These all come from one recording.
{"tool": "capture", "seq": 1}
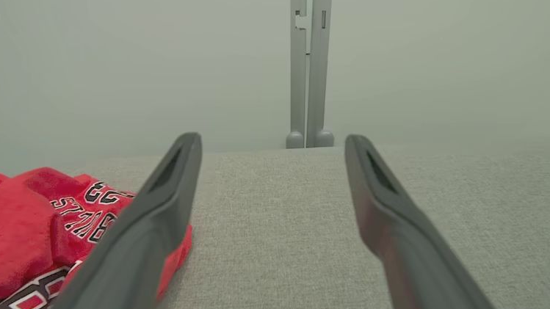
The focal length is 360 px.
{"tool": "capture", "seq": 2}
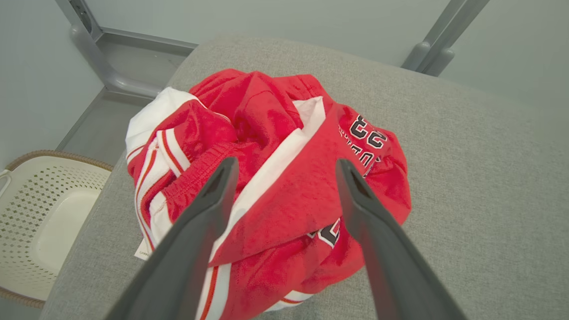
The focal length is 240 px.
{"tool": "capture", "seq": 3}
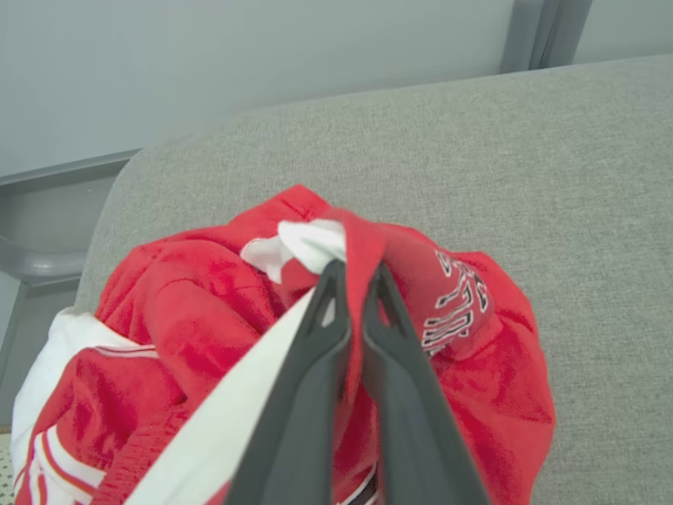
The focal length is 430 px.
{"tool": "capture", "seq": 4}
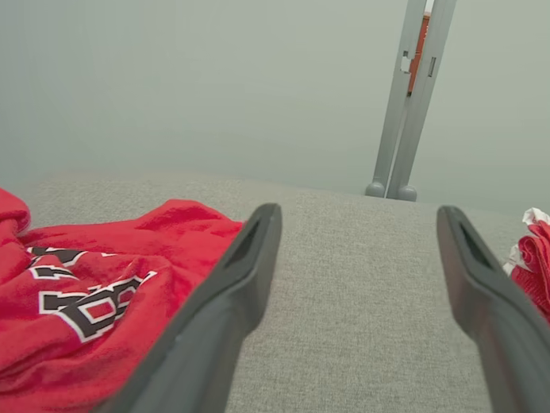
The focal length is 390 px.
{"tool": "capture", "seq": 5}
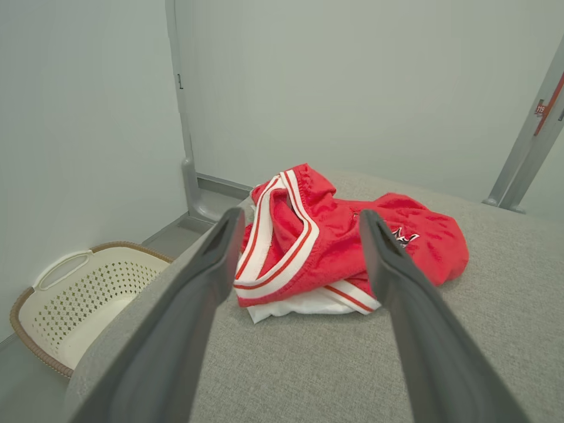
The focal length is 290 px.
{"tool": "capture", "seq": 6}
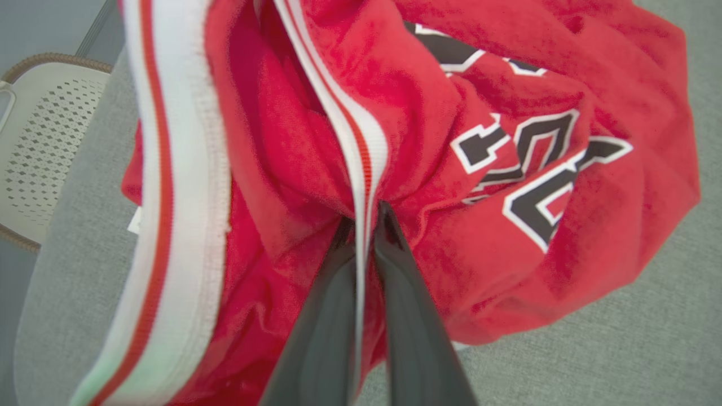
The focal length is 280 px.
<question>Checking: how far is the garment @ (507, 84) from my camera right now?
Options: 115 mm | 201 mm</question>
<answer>115 mm</answer>
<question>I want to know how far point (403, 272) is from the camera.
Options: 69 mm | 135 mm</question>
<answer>69 mm</answer>
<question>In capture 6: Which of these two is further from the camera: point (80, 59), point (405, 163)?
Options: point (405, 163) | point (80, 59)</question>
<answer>point (80, 59)</answer>
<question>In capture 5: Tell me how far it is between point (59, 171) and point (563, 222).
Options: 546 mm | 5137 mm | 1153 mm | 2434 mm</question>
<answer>1153 mm</answer>
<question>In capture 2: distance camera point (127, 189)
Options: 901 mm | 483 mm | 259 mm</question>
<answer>259 mm</answer>
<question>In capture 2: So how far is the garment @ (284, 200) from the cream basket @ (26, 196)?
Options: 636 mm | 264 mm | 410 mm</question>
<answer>636 mm</answer>
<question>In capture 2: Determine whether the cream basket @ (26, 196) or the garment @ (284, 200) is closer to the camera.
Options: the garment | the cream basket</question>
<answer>the garment</answer>
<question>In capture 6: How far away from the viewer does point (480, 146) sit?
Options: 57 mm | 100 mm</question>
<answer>100 mm</answer>
